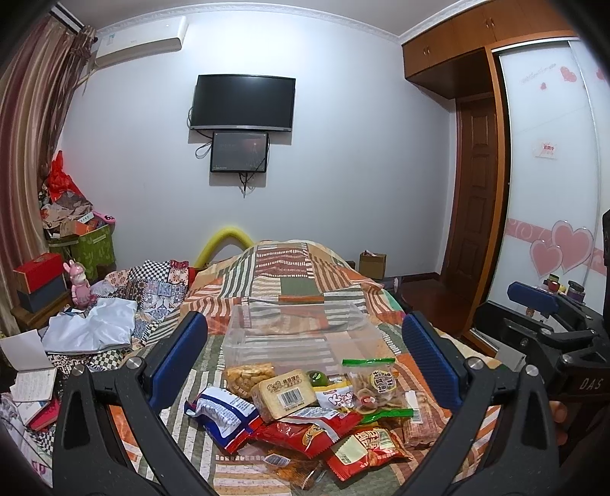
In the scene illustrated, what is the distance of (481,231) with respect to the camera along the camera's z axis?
1.701 m

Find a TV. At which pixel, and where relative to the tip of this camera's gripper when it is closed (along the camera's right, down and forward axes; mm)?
[244, 103], offset (-428, -1031, 1250)

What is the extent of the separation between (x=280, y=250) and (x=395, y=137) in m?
1.614

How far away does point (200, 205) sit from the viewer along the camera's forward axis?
5.133ft

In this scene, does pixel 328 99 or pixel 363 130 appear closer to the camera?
pixel 328 99

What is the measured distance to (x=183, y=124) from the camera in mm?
1361

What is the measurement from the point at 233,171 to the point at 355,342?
4.625 ft

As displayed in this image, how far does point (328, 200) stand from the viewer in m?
1.811

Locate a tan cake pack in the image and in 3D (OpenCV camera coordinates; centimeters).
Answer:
(288, 393), at (-2.3, 19.0, 26.0)

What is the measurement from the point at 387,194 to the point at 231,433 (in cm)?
202.7

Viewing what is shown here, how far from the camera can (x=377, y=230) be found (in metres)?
2.001

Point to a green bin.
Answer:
[92,248]

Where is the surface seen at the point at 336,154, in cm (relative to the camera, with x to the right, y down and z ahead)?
(23.5, -71.7, 172.0)

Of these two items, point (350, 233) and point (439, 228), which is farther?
point (439, 228)

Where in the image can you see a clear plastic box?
[301, 332]

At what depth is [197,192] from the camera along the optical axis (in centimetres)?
153.2

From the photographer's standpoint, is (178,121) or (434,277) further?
(434,277)

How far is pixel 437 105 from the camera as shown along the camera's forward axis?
1821mm

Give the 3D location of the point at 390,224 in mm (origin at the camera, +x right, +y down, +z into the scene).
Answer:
(772, -194, 2026)

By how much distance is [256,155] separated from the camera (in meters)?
1.506

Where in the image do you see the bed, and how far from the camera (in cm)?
(297,275), 75.1 cm

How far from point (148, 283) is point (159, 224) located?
76.7 centimetres
